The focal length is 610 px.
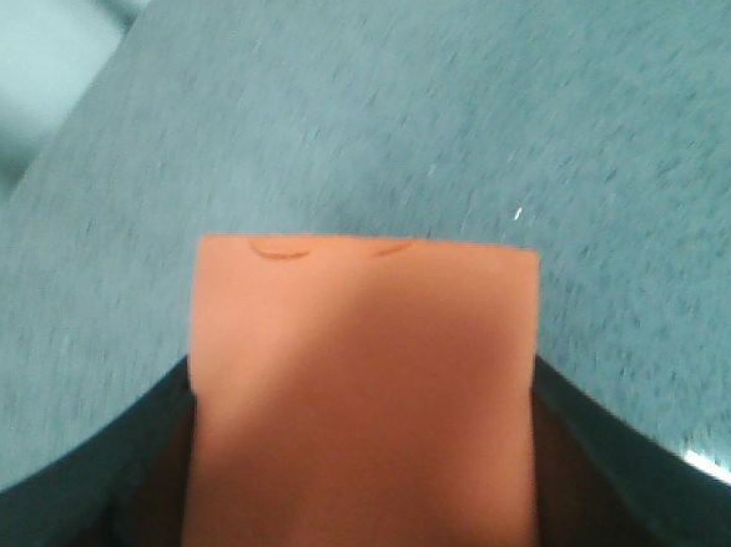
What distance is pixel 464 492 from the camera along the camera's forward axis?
9.6cm

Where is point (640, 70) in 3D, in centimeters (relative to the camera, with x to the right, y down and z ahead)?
(14.1, -10.5, 31.5)

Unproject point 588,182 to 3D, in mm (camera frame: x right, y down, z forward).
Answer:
(111, -46, 307)

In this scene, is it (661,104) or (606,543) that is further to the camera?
(661,104)

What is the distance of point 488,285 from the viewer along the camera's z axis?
3.93 inches

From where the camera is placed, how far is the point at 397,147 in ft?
1.106

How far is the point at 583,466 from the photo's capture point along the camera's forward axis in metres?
0.082

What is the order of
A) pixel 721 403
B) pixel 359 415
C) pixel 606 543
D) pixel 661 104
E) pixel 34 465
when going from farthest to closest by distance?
pixel 34 465, pixel 661 104, pixel 721 403, pixel 359 415, pixel 606 543

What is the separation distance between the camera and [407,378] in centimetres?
9.7

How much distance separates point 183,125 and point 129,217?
0.066 m

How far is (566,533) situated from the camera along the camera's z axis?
0.088 meters

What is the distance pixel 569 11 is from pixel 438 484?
1.021ft

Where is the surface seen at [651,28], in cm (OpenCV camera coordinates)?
(14.9, -12.8, 31.9)

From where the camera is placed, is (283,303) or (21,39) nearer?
(283,303)

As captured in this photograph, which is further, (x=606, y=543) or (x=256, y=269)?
(x=256, y=269)

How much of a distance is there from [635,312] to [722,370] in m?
0.042

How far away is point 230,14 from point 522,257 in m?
0.350

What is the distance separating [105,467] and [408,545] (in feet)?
0.151

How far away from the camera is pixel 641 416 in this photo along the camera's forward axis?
0.277 m

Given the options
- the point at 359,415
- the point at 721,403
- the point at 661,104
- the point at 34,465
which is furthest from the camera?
the point at 34,465

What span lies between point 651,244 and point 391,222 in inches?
5.00

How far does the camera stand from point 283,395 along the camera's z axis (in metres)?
0.097

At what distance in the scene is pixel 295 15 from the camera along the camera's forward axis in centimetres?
37.6
